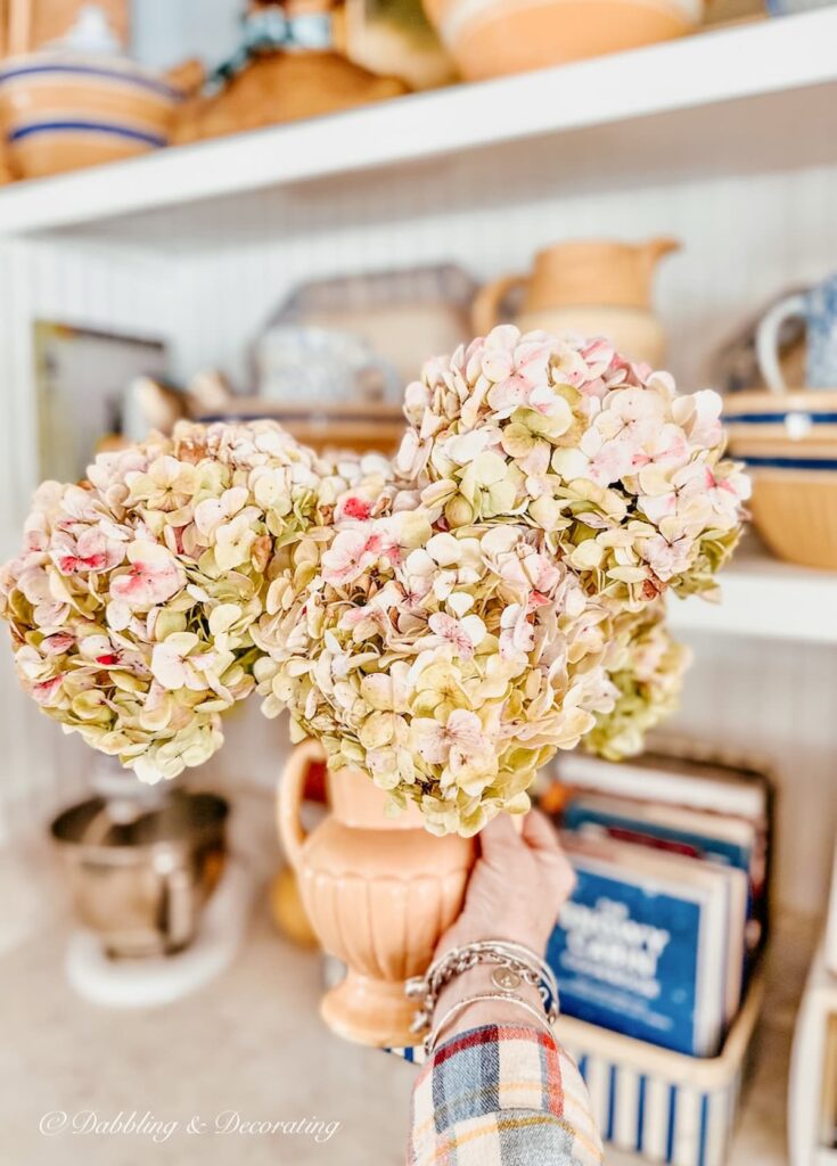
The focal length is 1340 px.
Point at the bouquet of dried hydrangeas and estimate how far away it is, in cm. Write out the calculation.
Location: (505, 576)
Edges: (337, 765), (670, 377)
Size in pixels = √((670 - 337)² + (765 - 377)²) = 511 px
Physical size ≈ 27.3 cm
Distance from the camera = focal length × physical size / size in pixels = 1340 × 27.3 / 511 = 71.6 cm
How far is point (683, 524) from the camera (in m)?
0.713
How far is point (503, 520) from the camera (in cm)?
72.9
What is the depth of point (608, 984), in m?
1.040
